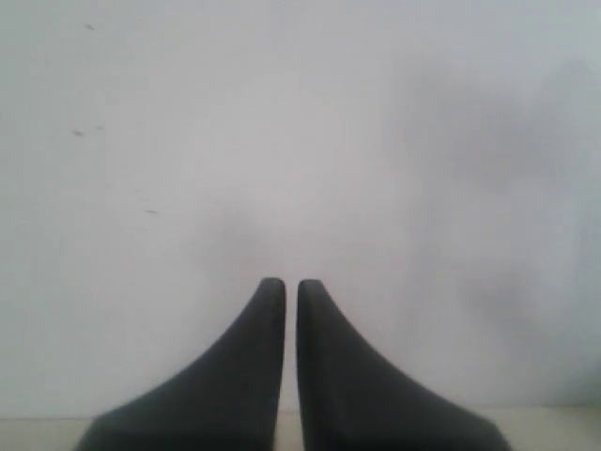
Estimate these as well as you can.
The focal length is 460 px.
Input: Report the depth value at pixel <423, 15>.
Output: It's about 64.2 centimeters away.
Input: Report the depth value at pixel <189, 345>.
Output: It's about 65.5 centimeters away.
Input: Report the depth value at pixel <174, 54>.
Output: It's about 59.6 centimeters away.
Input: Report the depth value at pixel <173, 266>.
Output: It's about 63.7 centimeters away.
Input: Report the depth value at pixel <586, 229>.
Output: It's about 80.8 centimeters away.
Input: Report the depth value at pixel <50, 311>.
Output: It's about 59.0 centimeters away.
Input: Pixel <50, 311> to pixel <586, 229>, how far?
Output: It's about 84.5 centimeters.
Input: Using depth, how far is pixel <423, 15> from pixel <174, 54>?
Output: Around 34.2 centimeters.
